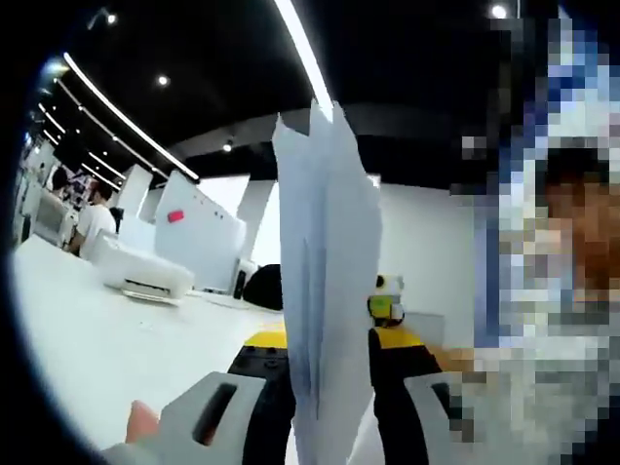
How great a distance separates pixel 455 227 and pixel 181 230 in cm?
279.3

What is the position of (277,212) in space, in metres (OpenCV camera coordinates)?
(-0.520, -0.324, 3.240)

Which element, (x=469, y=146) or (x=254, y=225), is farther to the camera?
(x=254, y=225)

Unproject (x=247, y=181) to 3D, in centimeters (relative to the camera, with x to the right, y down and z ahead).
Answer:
(-123.6, -98.0, 380.4)

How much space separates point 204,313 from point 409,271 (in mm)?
2161

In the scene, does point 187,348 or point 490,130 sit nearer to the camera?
point 187,348

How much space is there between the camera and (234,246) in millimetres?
1616

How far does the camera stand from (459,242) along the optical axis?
202.6 cm

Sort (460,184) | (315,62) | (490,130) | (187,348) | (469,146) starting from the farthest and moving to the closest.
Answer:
1. (460,184)
2. (469,146)
3. (490,130)
4. (315,62)
5. (187,348)

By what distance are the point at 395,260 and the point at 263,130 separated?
2498 millimetres

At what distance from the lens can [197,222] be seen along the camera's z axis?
47.28 inches

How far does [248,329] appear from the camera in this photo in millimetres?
690

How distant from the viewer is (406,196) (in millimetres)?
2523

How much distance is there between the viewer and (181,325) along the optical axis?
479mm

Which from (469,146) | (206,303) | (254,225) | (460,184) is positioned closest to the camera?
(206,303)

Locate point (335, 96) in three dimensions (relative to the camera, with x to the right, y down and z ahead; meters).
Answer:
(0.251, -1.512, 1.906)

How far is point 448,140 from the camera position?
1.91m

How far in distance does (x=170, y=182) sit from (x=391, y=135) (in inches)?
93.01

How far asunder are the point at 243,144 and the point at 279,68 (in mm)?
1563

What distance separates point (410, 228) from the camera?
2346mm

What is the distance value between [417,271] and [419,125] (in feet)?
5.67

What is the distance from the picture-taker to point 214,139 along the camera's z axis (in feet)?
9.76

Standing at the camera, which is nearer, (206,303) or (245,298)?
(206,303)
